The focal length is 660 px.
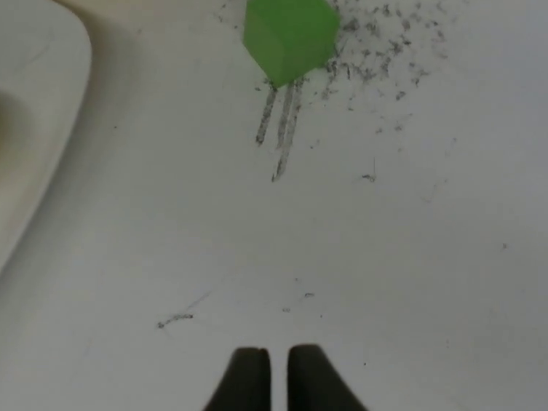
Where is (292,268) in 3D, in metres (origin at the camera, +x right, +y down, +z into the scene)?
(0.009, 0.030, 0.310)

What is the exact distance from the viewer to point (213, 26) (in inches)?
14.26

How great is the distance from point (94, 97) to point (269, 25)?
0.316 feet

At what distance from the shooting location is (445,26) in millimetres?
376

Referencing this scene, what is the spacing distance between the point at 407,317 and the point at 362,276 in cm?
2.8

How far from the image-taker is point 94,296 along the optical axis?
29.5 centimetres

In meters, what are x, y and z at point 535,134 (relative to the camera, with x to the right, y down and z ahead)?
(0.136, -0.037, 0.353)

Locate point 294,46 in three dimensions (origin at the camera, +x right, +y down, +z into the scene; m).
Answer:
(0.010, -0.077, 0.324)

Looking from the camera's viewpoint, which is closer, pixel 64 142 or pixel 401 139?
pixel 64 142

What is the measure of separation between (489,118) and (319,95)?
90 millimetres

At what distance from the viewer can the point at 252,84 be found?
1.146 feet

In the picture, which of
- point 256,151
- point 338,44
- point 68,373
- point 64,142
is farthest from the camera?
point 338,44

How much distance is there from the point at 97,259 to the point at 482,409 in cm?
18.5

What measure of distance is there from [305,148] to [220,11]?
95mm

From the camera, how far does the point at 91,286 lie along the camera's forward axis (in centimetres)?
29.7

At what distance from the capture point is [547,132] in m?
0.354

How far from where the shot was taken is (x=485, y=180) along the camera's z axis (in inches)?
13.33

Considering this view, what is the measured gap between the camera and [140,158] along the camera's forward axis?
0.326m

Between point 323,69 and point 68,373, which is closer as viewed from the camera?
point 68,373

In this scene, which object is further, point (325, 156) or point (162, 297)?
point (325, 156)

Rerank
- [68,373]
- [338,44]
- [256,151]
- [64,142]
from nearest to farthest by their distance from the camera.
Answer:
1. [68,373]
2. [64,142]
3. [256,151]
4. [338,44]

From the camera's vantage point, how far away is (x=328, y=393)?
0.095m

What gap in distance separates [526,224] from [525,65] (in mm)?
95
